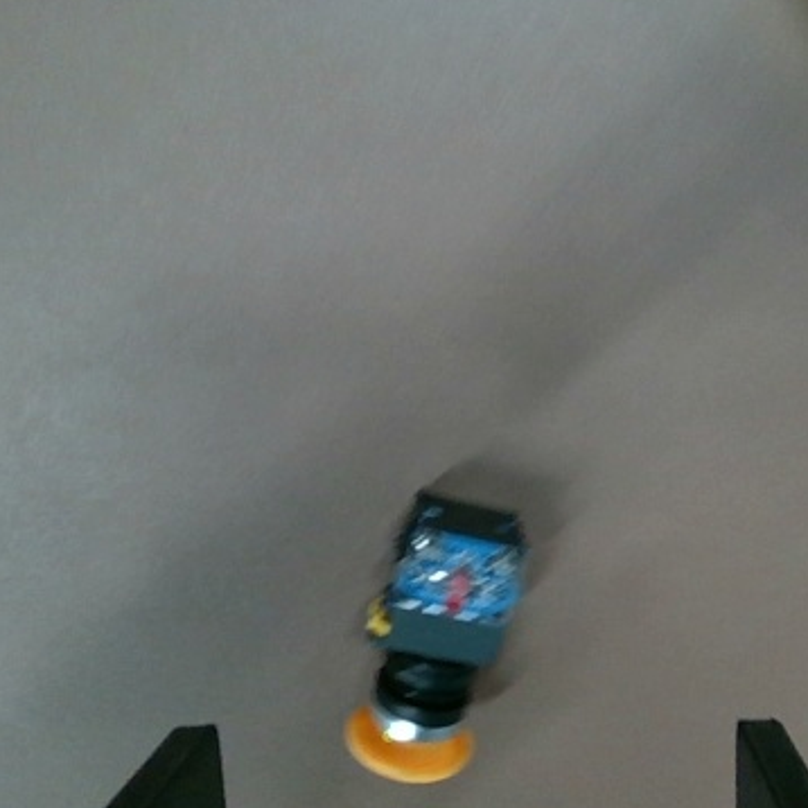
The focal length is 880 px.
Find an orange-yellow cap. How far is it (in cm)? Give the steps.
Pixel: (405, 761)
Endpoints: (346, 735), (465, 763)
Size in pixels = sqrt((465 - 346)^2 + (763 - 735)^2) = 122 px
Physical size: about 3.7 cm
Depth = focal length * physical size / size in pixels = 880 * 3.7 / 122 = 26.7 cm
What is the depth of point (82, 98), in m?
0.221
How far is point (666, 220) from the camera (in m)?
0.247
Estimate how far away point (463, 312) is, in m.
0.250
